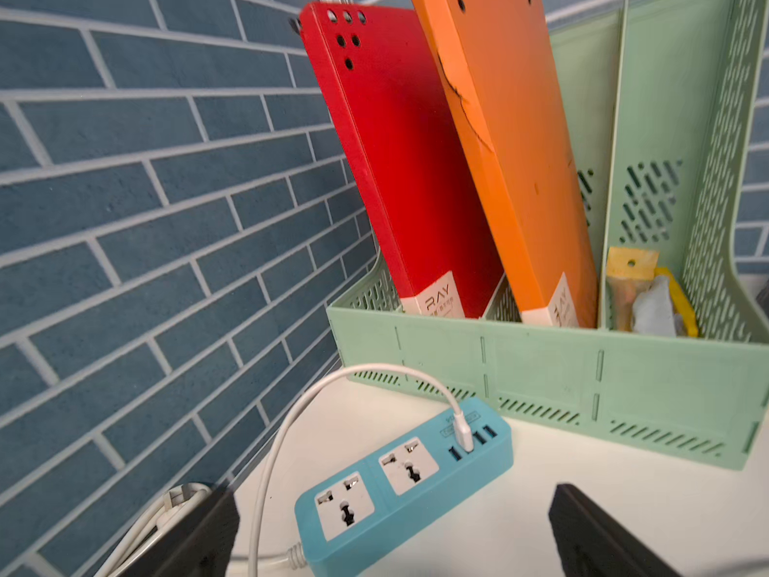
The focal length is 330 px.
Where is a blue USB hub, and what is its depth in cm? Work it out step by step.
Position in the image: (367, 509)
Edges: (303, 549), (509, 427)
Size in pixels = sqrt((509 - 303)**2 + (549 - 427)**2) = 239 px
Actual size ~ 15.5 cm
Depth = focal length * actual size / size in pixels = 330 * 15.5 / 239 = 21.4 cm
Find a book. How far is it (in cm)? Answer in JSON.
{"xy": [367, 48], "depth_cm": 24.9}
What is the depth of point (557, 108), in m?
0.335
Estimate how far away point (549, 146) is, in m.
0.289
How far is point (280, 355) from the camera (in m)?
0.399
